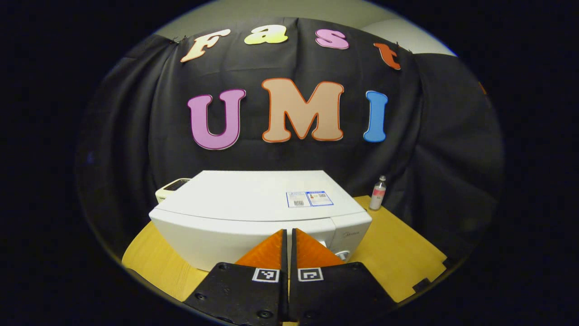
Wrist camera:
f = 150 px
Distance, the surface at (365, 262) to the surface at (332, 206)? The distance is about 29.1 cm.
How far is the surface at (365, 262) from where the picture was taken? The camera is 28.9 cm from the surface at (365, 262).
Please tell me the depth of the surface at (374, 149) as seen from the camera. I'd say 63.7 cm.
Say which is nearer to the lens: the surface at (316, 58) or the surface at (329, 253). It's the surface at (329, 253).
